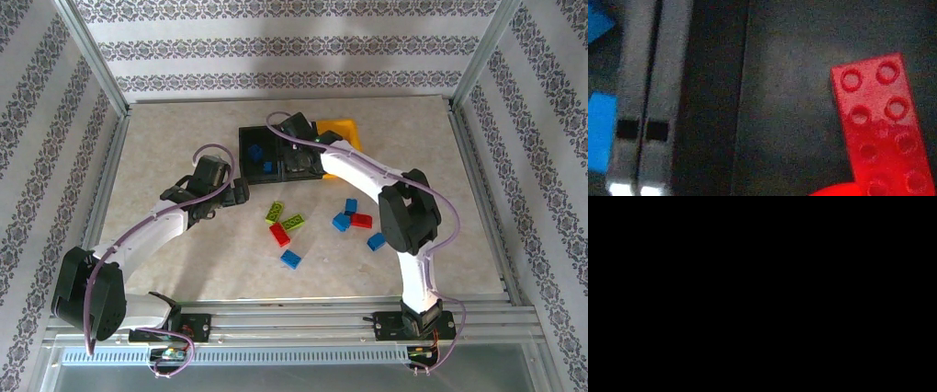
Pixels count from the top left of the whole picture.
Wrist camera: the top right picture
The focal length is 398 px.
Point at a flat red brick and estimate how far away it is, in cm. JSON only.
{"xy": [882, 130], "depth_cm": 16.9}
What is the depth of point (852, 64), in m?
0.17
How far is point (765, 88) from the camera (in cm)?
19.4
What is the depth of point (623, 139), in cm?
11.8
